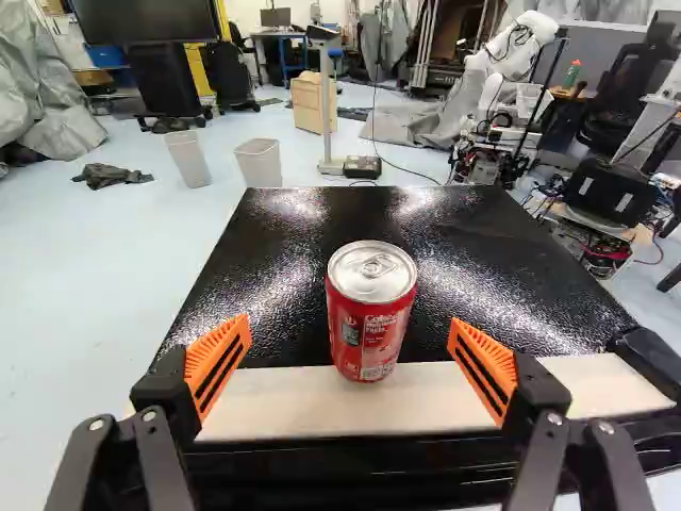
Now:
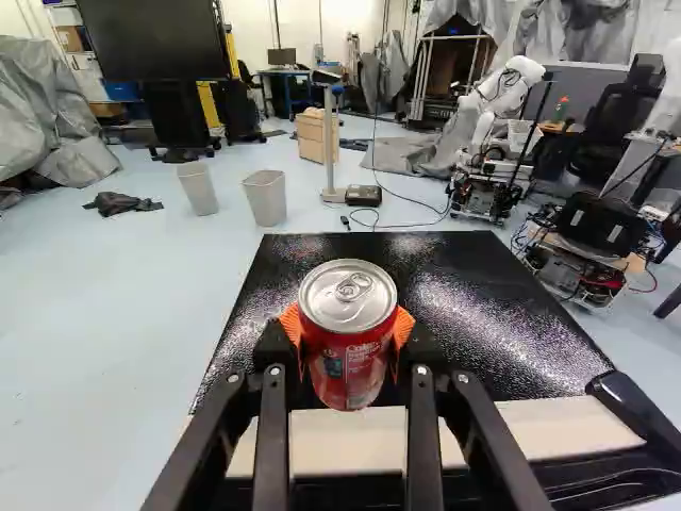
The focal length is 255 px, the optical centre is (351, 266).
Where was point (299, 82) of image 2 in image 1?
[295, 46]
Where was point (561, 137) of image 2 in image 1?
[571, 104]
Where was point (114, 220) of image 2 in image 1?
[103, 193]
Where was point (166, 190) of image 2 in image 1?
[157, 161]
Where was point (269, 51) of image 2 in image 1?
[262, 12]
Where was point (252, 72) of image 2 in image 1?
[244, 35]
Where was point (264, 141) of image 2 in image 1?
[258, 110]
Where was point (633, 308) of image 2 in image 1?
[637, 281]
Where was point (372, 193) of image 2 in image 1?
[372, 164]
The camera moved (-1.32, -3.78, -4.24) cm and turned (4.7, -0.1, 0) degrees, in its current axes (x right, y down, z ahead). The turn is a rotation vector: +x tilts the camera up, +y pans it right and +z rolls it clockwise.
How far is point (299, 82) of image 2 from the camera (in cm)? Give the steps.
Same point in image 1: (295, 46)
Lens distortion: small
Without the rotation = (295, 46) rotated by (-4.7, 0.1, 0) degrees = (299, 80)
Parallax in y = 80 - 82 = -2 px, too small to triangulate
Depth by eye ~ 589.9 cm
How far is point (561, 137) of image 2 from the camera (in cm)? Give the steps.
Same point in image 1: (571, 104)
Lens distortion: small
Without the rotation = (571, 104) rotated by (-4.7, 0.1, 0) degrees = (562, 132)
Parallax in y = 132 - 137 = -5 px, too small to triangulate
Depth by eye ~ 217.4 cm
